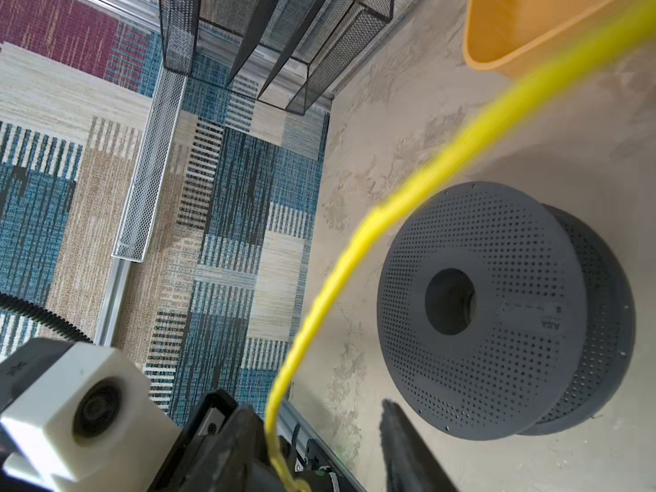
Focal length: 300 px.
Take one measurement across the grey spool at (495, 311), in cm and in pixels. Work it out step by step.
True size ≈ 19.2 cm
Edge pixels: (383, 356), (587, 276)
Size in pixels = √((587 - 383)² + (356 - 276)²) = 219 px
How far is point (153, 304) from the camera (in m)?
0.662
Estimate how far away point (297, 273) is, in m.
0.808
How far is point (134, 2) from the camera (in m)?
0.640
